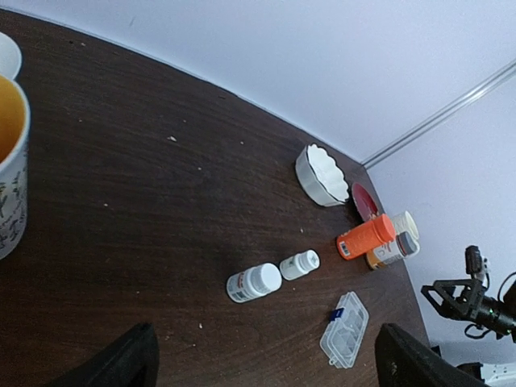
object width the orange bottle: 50 mm
